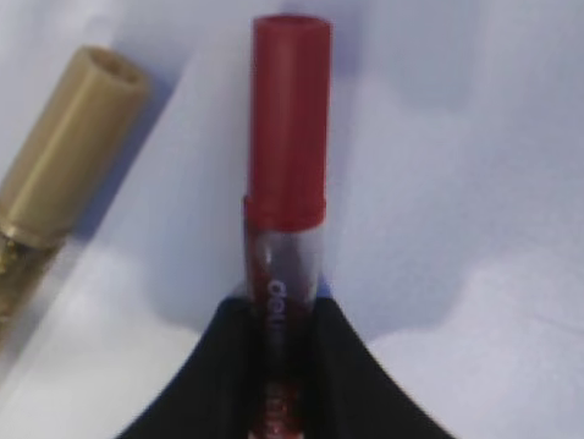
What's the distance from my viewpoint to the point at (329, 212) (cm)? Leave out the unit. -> 11.0
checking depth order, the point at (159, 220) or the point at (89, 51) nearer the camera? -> point at (89, 51)
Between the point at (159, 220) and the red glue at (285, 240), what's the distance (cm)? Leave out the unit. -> 2.7
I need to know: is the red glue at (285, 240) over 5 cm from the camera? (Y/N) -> Y
